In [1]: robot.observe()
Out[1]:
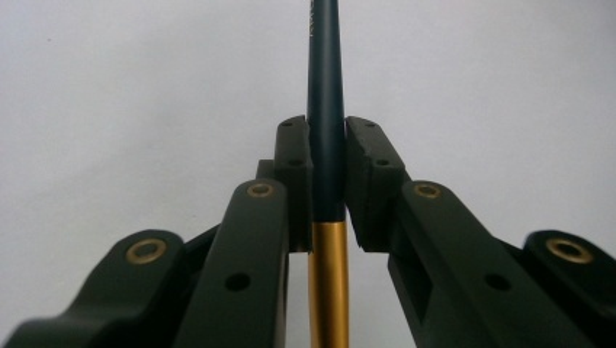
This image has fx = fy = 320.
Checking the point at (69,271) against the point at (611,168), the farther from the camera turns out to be the point at (611,168).
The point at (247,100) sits 198 mm from the camera.
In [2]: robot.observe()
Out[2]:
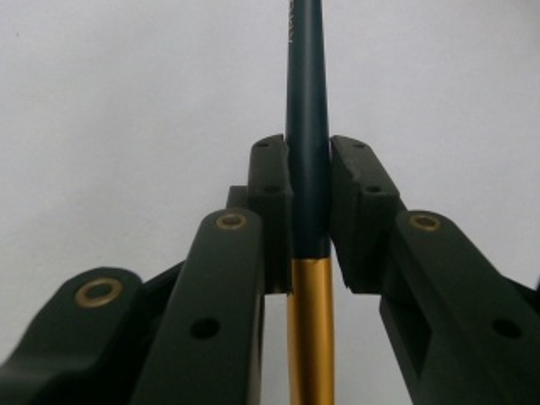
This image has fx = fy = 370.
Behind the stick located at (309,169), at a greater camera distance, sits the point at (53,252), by 72 mm.
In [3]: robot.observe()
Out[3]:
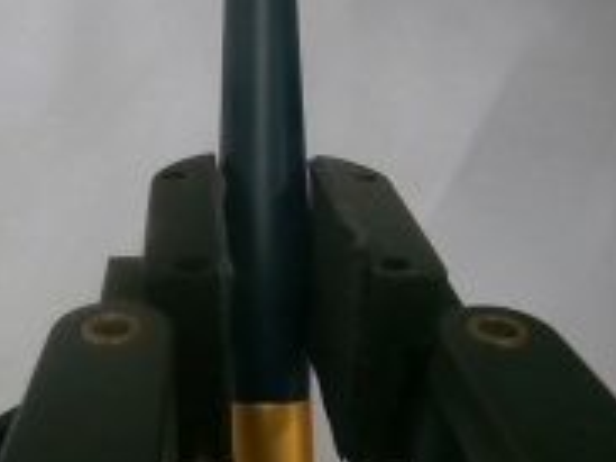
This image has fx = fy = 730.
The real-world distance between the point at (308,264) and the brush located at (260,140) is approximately 18 mm.
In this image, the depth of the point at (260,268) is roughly 100 mm.
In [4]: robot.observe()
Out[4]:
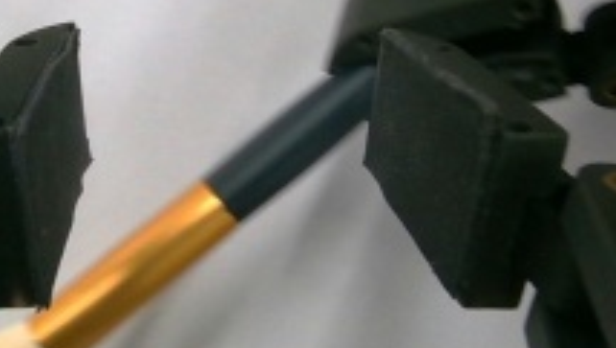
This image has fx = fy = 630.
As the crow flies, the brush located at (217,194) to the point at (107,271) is 27 mm.
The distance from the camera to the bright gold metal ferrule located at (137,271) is 120 mm.
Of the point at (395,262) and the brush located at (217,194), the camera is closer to the brush located at (217,194).
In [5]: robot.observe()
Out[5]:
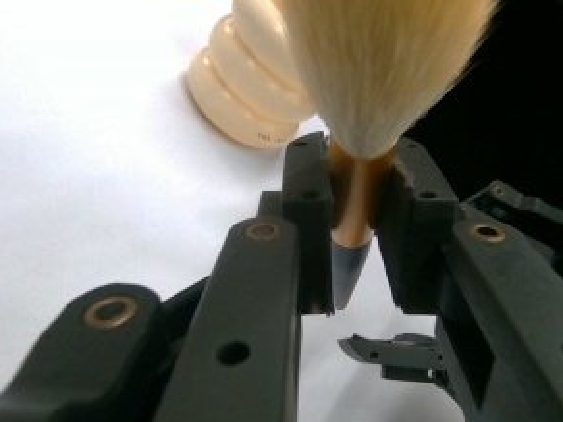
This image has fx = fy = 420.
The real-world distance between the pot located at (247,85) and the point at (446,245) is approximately 249 mm.
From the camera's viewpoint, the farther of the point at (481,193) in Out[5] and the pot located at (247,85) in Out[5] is the pot located at (247,85) in Out[5].
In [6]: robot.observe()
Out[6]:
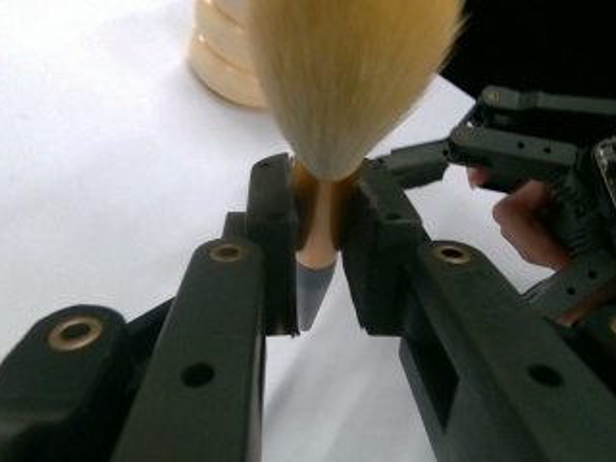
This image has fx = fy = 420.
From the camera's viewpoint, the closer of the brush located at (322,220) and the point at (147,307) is the brush located at (322,220).
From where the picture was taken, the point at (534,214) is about 226 mm away.
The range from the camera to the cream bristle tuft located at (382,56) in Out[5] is 67 mm.
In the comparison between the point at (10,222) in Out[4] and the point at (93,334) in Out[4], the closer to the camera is the point at (10,222) in Out[4].
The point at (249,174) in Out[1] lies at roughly 188 mm from the camera.
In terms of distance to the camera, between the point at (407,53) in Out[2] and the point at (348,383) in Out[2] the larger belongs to the point at (407,53) in Out[2].
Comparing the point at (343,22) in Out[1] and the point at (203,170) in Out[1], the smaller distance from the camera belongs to the point at (203,170) in Out[1].
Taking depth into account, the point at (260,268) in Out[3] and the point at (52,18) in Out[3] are 119 mm apart.
